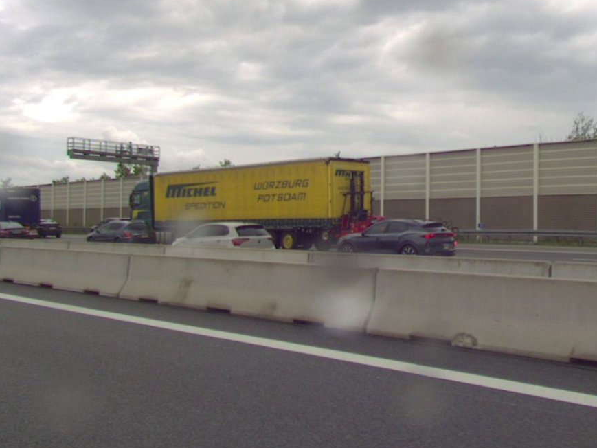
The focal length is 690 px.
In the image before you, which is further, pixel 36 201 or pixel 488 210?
pixel 36 201

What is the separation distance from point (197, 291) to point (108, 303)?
77.5 inches

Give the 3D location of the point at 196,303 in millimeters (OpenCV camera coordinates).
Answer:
(-1588, 1216, 11113)

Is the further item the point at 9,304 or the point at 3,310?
the point at 9,304

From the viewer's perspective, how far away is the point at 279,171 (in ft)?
101

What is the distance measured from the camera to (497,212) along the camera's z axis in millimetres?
41168

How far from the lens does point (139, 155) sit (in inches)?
2522

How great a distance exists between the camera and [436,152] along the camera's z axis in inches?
1759

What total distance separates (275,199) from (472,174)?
16.9 meters

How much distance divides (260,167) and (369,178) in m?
5.33

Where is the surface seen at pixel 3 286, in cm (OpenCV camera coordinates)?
(-630, 131, 1556)

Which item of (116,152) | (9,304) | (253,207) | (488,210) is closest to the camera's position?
(9,304)

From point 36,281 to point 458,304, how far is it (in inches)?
425

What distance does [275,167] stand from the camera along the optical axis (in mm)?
31124

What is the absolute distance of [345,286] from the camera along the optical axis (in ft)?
29.3

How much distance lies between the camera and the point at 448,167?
145 ft

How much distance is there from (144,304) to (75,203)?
7375 centimetres

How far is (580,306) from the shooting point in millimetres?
6577

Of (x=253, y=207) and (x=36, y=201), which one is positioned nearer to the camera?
(x=253, y=207)

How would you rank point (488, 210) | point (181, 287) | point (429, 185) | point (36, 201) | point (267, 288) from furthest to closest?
1. point (36, 201)
2. point (429, 185)
3. point (488, 210)
4. point (181, 287)
5. point (267, 288)

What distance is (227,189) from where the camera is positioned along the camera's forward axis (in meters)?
33.7

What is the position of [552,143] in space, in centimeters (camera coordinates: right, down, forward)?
(1483, -461, 3873)

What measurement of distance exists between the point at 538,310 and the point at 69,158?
5795 cm
